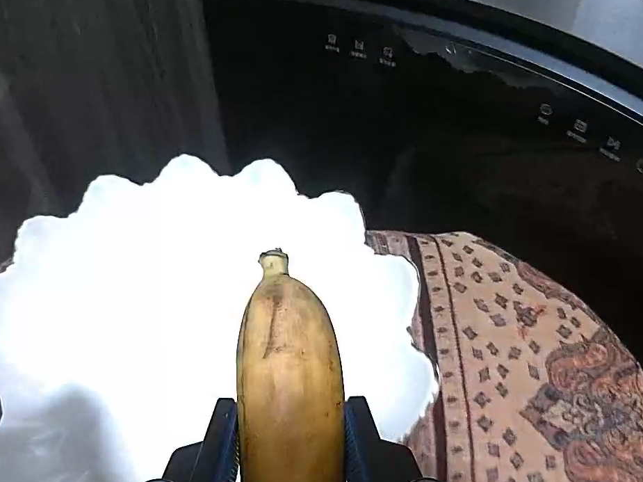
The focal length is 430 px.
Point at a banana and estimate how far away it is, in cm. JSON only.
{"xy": [289, 362], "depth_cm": 10.8}
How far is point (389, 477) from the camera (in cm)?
8.1
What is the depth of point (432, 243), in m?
0.321
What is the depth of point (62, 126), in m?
0.389
